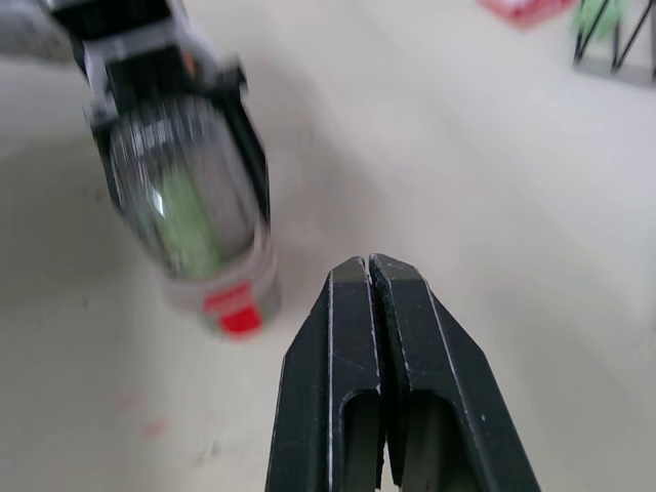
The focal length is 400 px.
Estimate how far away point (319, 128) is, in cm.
30.1
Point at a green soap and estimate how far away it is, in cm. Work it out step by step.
Location: (186, 230)
Edges: (163, 177), (205, 276)
Size in pixels = √((205 − 163)² + (276 − 177)²) = 108 px
Physical size ≈ 4.1 cm
Depth = focal length × physical size ÷ size in pixels = 400 × 4.1 ÷ 108 = 15.2 cm
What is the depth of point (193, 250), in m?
0.15
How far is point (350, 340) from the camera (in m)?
0.06
